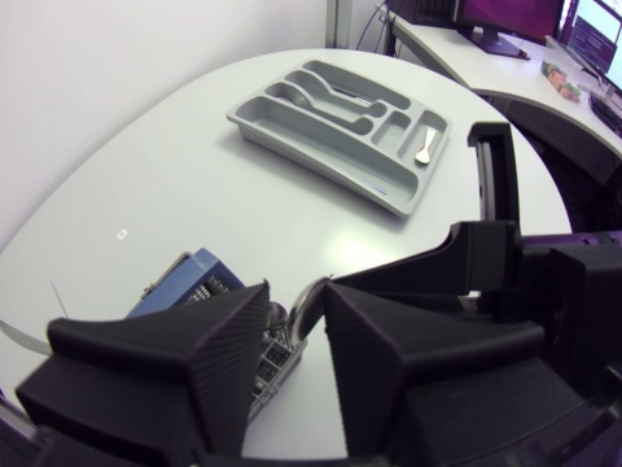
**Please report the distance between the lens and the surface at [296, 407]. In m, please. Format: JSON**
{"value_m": 0.305}

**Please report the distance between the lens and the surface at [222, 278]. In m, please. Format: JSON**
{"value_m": 0.191}

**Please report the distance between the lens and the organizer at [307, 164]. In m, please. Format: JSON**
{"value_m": 0.473}

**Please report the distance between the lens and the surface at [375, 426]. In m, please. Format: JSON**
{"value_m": 0.055}

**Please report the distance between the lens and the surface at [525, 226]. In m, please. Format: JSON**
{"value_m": 0.439}

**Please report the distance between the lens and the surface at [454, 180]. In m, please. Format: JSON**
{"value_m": 0.486}

